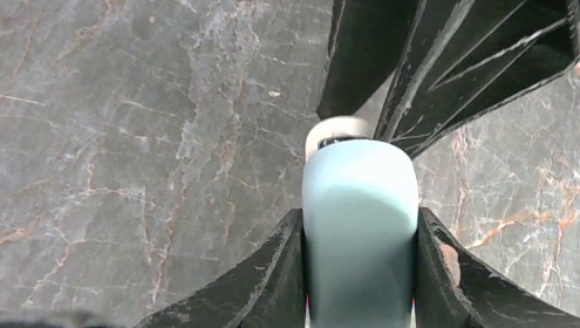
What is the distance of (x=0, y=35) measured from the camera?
0.873ft

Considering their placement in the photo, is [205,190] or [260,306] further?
[205,190]

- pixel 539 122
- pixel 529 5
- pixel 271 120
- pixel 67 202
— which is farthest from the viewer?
pixel 539 122

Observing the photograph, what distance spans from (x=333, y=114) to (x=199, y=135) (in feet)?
0.307

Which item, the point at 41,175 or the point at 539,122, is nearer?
the point at 41,175

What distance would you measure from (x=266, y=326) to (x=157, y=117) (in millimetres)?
201

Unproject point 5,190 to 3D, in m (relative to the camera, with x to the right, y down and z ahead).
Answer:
(-0.126, 0.012, 0.248)

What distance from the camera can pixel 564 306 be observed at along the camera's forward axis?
0.266 meters

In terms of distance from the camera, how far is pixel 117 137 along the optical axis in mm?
260

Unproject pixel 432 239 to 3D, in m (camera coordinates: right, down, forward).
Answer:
(0.032, 0.017, 0.110)

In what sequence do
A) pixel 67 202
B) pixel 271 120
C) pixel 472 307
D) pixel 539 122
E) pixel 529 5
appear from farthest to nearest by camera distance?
pixel 539 122 > pixel 271 120 > pixel 67 202 > pixel 529 5 > pixel 472 307

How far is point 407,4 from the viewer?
0.591ft

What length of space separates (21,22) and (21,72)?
0.086 feet

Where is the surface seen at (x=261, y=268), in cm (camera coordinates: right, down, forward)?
(-0.5, 2.0, 9.9)

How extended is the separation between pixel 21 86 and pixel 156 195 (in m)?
0.082

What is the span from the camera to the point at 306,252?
0.125 m

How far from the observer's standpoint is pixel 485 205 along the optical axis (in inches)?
10.85

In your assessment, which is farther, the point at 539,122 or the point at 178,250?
the point at 539,122

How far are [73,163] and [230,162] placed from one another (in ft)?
0.235

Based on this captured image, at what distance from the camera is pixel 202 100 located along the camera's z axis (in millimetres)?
271

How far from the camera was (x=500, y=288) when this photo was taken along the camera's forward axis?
0.273ft

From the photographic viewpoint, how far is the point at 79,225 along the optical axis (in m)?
0.248

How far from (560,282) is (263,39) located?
0.217m
